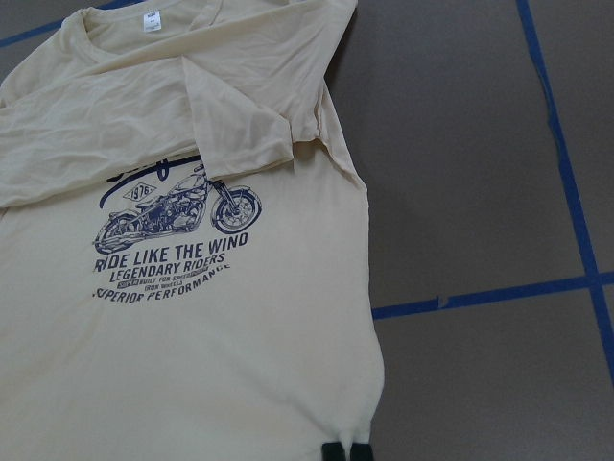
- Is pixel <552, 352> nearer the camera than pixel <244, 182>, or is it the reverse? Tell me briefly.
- pixel <552, 352>
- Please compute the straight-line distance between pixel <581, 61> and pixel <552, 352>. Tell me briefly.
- Estimated: 0.255m.
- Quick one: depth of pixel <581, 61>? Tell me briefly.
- I'd estimate 0.392m.
